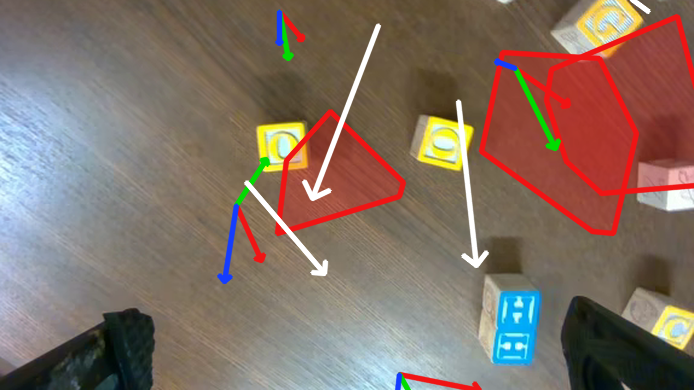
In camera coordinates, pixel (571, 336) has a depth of 9.1 centimetres.
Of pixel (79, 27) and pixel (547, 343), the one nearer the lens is pixel (79, 27).
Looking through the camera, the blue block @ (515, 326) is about 28.9 centimetres away.
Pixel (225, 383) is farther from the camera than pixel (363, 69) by 5.7 centimetres.
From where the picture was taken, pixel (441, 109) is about 28.2 centimetres away.
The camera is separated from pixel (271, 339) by 32.3 centimetres.
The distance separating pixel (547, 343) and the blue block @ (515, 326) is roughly 6.4 centimetres.
